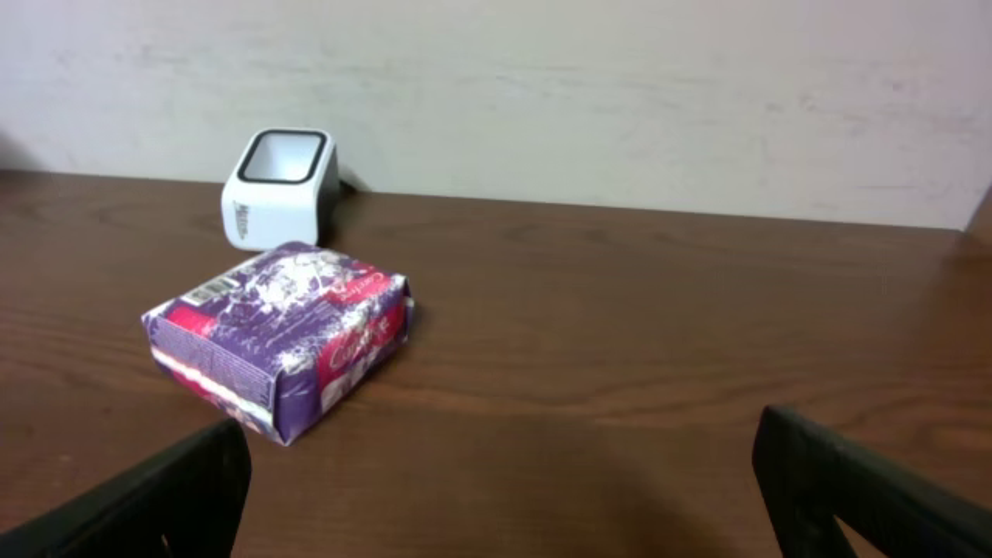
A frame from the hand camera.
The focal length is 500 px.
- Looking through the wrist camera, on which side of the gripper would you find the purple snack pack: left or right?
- left
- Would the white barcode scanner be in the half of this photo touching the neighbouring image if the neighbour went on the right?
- no
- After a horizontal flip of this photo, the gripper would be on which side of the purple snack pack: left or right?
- left
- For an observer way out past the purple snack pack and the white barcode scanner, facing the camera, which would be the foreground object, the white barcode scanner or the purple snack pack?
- the white barcode scanner
